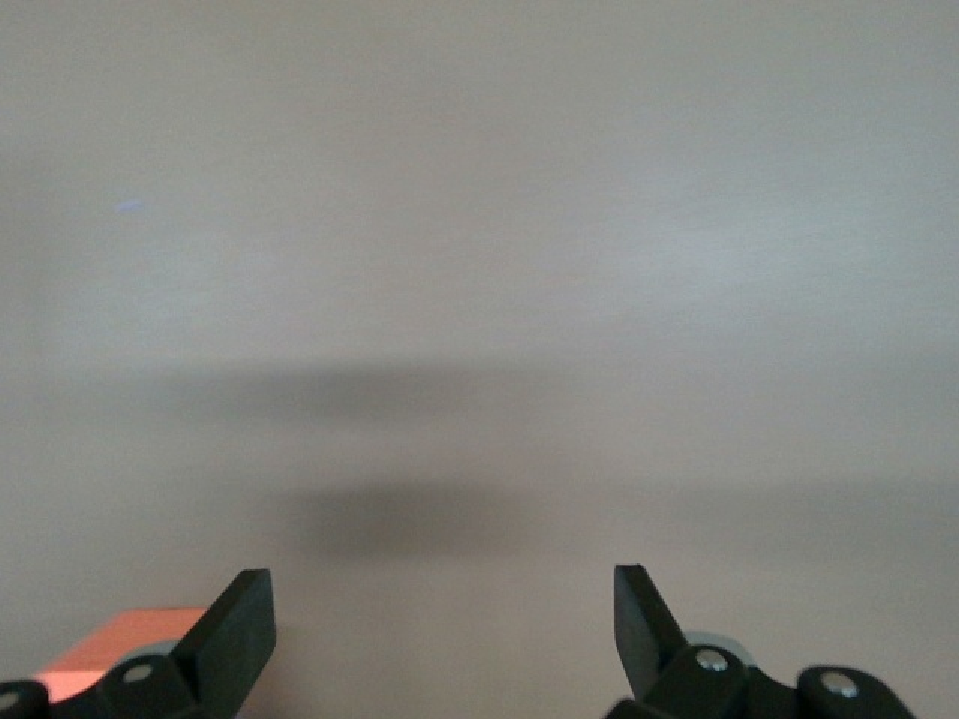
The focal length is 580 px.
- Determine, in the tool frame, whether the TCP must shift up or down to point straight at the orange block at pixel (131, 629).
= down
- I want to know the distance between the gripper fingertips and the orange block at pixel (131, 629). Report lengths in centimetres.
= 25.7
